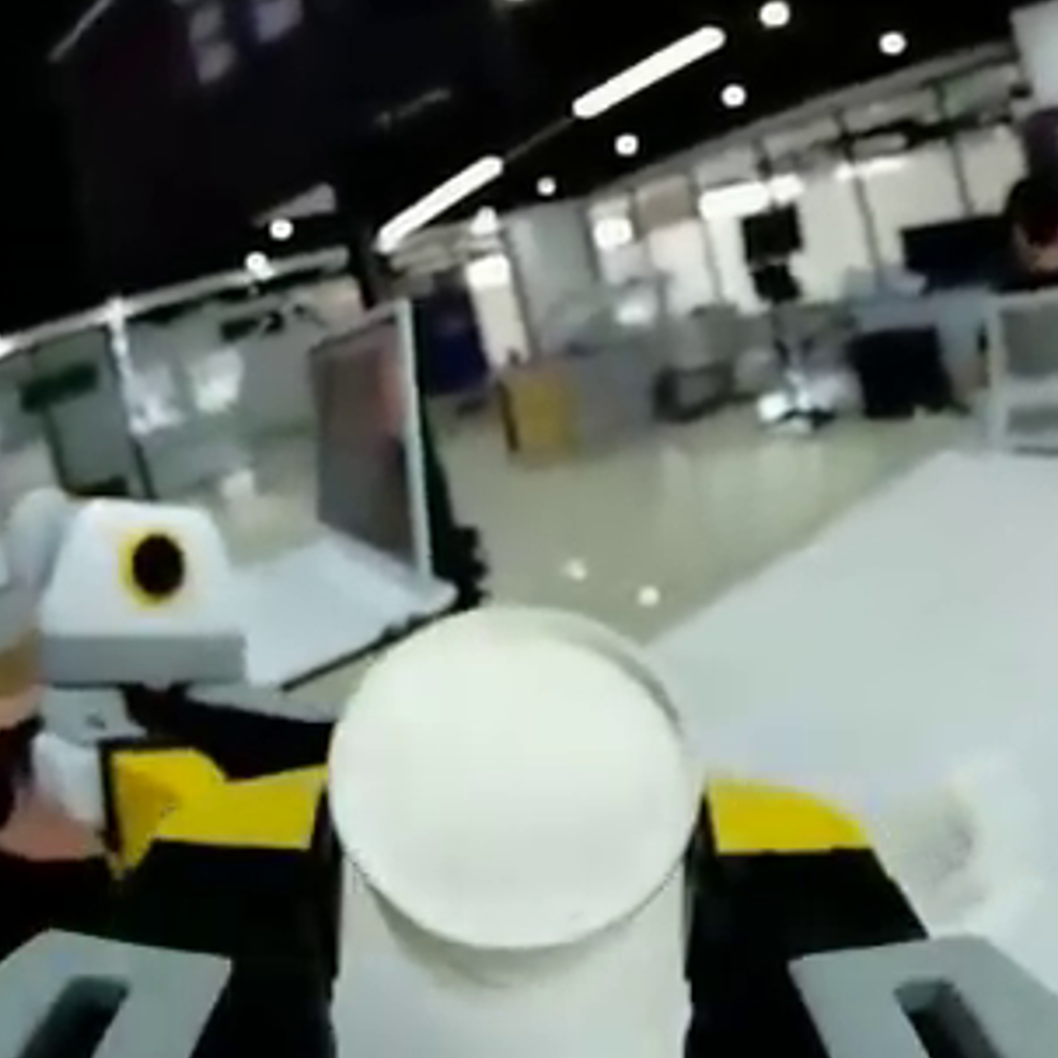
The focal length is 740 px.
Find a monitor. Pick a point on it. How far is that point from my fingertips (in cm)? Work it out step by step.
Where the fingertips would meet: pixel (567, 757), depth ~ 12.8 cm
Monitor: pixel (371, 469), depth ~ 68.3 cm
Ahead = object depth - fingertip depth = 68.3 - 12.8 = 55.5 cm
Right of the fingertips ~ -13.6 cm
Down from the fingertips ~ -4.2 cm
Distance = sqrt(ahead**2 + right**2 + down**2) = sqrt(55.5**2 + (-13.6)**2 + (-4.2)**2) = 57.3 cm
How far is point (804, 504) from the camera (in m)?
3.390
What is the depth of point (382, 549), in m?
0.681
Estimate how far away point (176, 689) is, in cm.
23.0
